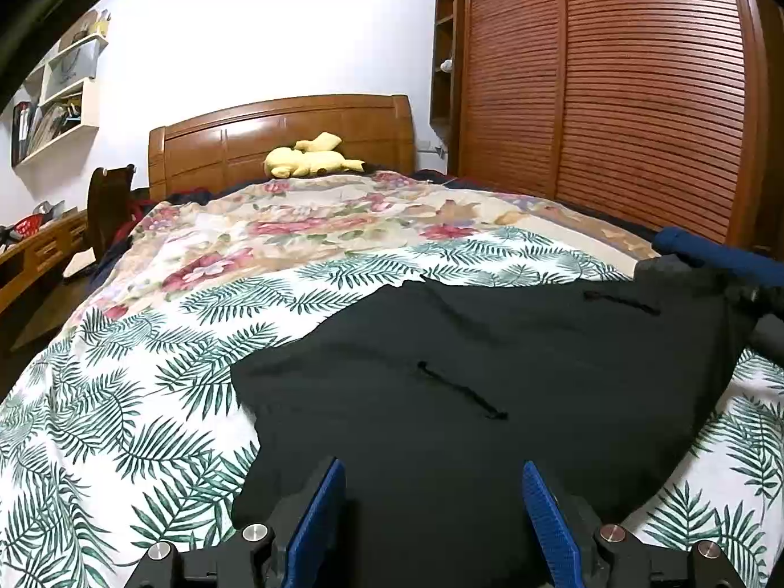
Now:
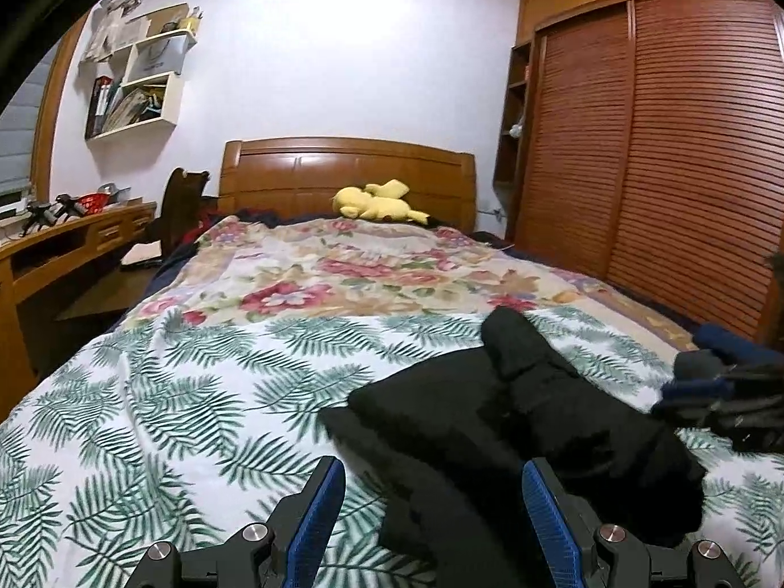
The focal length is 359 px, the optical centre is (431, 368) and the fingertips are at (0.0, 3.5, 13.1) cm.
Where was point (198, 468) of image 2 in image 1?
[97, 468]
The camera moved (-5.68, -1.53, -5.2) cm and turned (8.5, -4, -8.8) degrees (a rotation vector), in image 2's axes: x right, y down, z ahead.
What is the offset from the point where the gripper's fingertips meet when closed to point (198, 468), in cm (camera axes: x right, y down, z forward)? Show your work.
Match in image 1: (97, 468)
Lens distortion: too large to triangulate
Depth ≈ 21.8 cm
Right of the camera ≈ -17.3 cm
Down from the camera ≈ 7.4 cm
From the fingertips = (right, down, depth) − fingertips = (-17.3, 7.4, 21.8) − (0.0, 3.5, 13.1) = (-17.3, 3.9, 8.7) cm
If I closed now, would that point be between the fingertips? no
